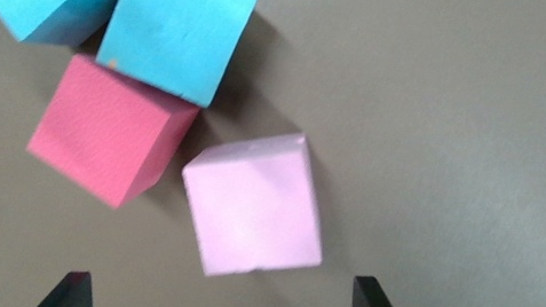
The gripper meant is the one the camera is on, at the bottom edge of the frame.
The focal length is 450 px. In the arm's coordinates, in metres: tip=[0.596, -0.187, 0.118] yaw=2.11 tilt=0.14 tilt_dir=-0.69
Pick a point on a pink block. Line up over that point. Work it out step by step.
Pink block: at (255, 204)
Going straight down, the gripper lands at: (246, 235)
Error right in the picture ~ 0.004 m
Error up in the picture ~ 0.017 m
Picture right, in the arm's axes = (cos(yaw), sin(yaw)) = (cos(2.11), sin(2.11)) = (-0.513, 0.858)
Picture up, in the arm's axes = (-sin(yaw), cos(yaw)) = (-0.858, -0.513)
Move = error right * picture right + error up * picture up = 0.004 * (-0.513, 0.858) + 0.017 * (-0.858, -0.513) = (-0.017, -0.005) m
New position = tip + move = (0.596, -0.187) + (-0.017, -0.005) = (0.579, -0.192) m
Length of the move = sqrt((-0.017)**2 + (-0.005)**2) = 0.018 m
Lined up before moving (within 0.02 m)? 0.018 < 0.02, so yes
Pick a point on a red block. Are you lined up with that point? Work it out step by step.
Red block: at (110, 132)
Going straight down, the gripper lands at: (246, 235)
Error right in the picture ~ -0.070 m
Error up in the picture ~ 0.054 m
Picture right, in the arm's axes = (cos(yaw), sin(yaw)) = (cos(2.11), sin(2.11)) = (-0.513, 0.858)
Picture up, in the arm's axes = (-sin(yaw), cos(yaw)) = (-0.858, -0.513)
Move = error right * picture right + error up * picture up = -0.070 * (-0.513, 0.858) + 0.054 * (-0.858, -0.513) = (-0.010, -0.088) m
New position = tip + move = (0.596, -0.187) + (-0.010, -0.088) = (0.586, -0.275) m
Length of the move = sqrt((-0.010)**2 + (-0.088)**2) = 0.089 m
Lined up (within 0.02 m)? 0.089 >= 0.02, so no
